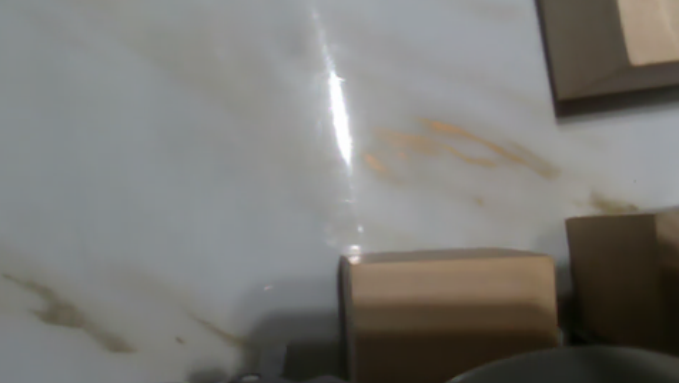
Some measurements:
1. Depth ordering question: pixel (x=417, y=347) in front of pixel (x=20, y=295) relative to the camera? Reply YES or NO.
YES
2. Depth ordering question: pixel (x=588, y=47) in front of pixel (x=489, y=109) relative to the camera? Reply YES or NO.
YES
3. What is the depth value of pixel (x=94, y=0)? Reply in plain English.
From where the picture was taken, pixel (x=94, y=0) is about 9.8 inches away.
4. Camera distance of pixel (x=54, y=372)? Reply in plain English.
In camera coordinates, pixel (x=54, y=372) has a depth of 9.5 inches.
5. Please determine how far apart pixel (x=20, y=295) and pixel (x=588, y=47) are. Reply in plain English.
The distance of pixel (x=20, y=295) from pixel (x=588, y=47) is about 8.8 inches.
